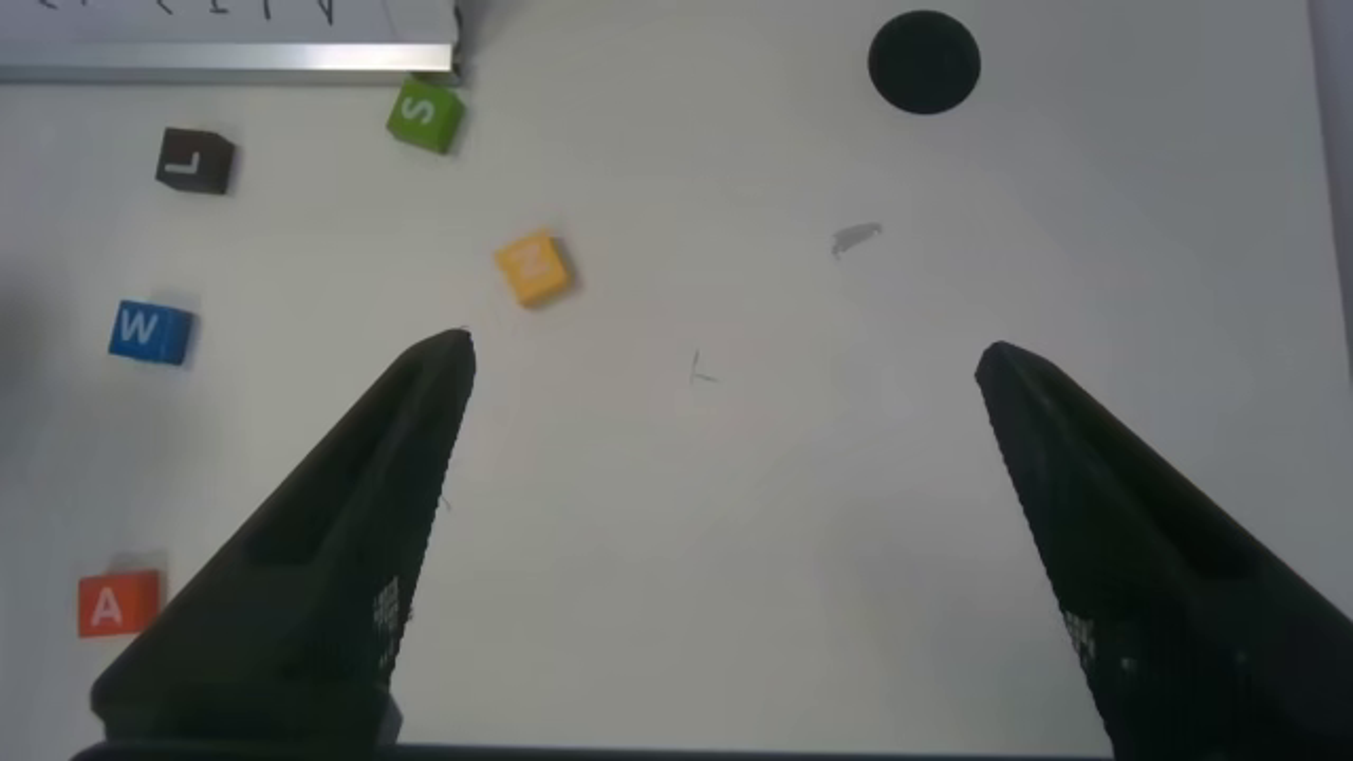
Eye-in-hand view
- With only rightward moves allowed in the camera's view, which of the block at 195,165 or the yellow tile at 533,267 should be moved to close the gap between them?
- the block
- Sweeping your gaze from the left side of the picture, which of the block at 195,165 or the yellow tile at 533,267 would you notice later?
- the yellow tile
